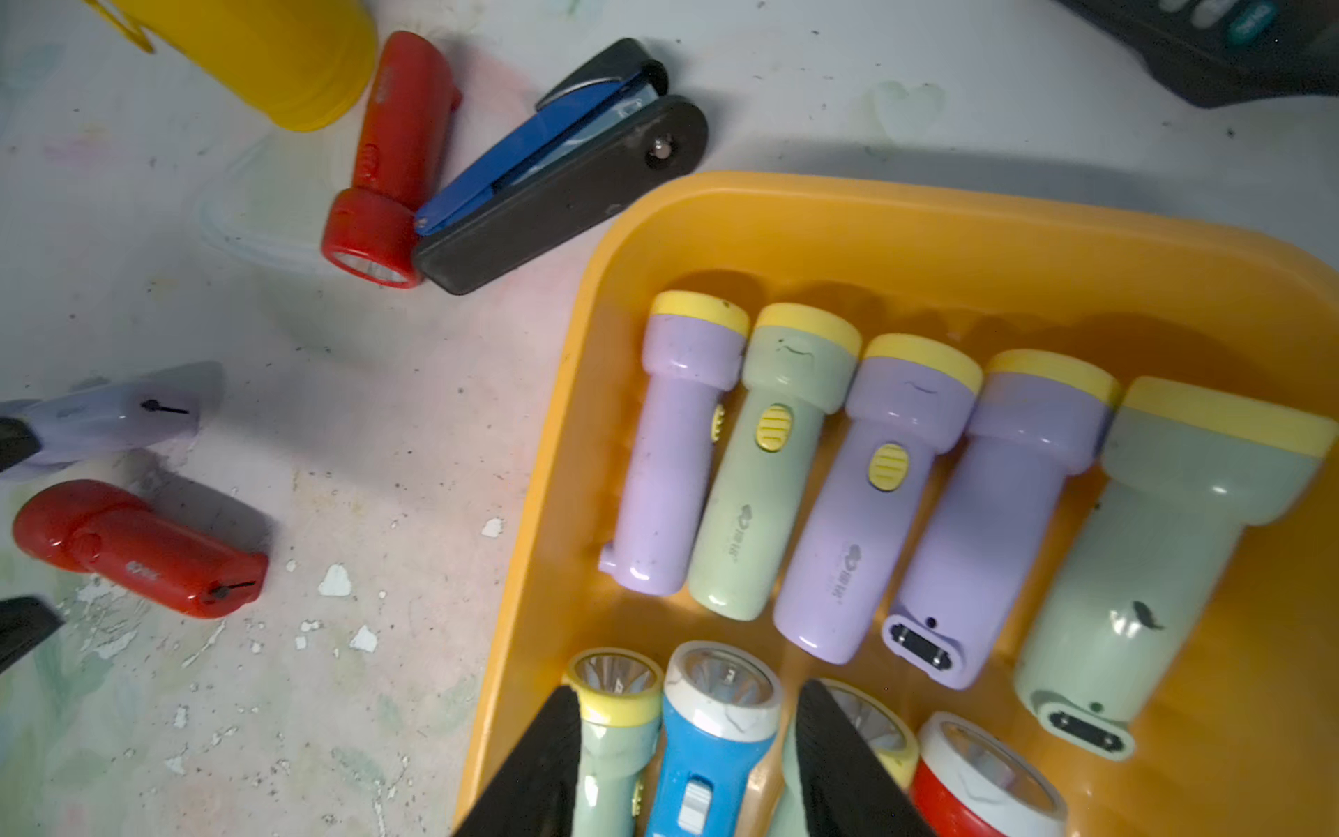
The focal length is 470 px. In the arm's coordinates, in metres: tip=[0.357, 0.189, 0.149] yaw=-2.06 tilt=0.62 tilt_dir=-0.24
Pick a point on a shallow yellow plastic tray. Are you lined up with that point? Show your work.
Shallow yellow plastic tray: pixel (1197, 303)
Spot straight below the gripper: (721, 601)
Offset right in the image ≈ 0.164 m
Offset up in the image ≈ 0.101 m
Image right, in the arm's axes = (cos(yaw), sin(yaw)) = (cos(-2.06), sin(-2.06)) = (-0.470, -0.883)
Image up, in the arm's axes = (-sin(yaw), cos(yaw)) = (0.883, -0.470)
Move = offset right * image right + offset up * image up = 0.164 * (-0.470, -0.883) + 0.101 * (0.883, -0.470) = (0.012, -0.192) m
Goal = tip + move = (0.357, 0.189) + (0.012, -0.192) = (0.369, -0.003) m
Distance to move = sqrt(0.012^2 + (-0.192)^2) = 0.192 m
Lined up (within 0.02 m)? 0.192 >= 0.02, so no
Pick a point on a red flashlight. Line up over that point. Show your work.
Red flashlight: pixel (369, 239)
Spot straight below the gripper: (721, 601)
Offset right in the image ≈ -0.179 m
Offset up in the image ≈ 0.162 m
Image right, in the arm's axes = (cos(yaw), sin(yaw)) = (cos(-2.06), sin(-2.06)) = (-0.470, -0.883)
Image up, in the arm's axes = (-sin(yaw), cos(yaw)) = (0.883, -0.470)
Move = offset right * image right + offset up * image up = -0.179 * (-0.470, -0.883) + 0.162 * (0.883, -0.470) = (0.227, 0.082) m
Goal = tip + move = (0.357, 0.189) + (0.227, 0.082) = (0.584, 0.271) m
Distance to move = sqrt(0.227^2 + 0.082^2) = 0.241 m
Lined up before the move (within 0.02 m)? 0.241 >= 0.02, so no
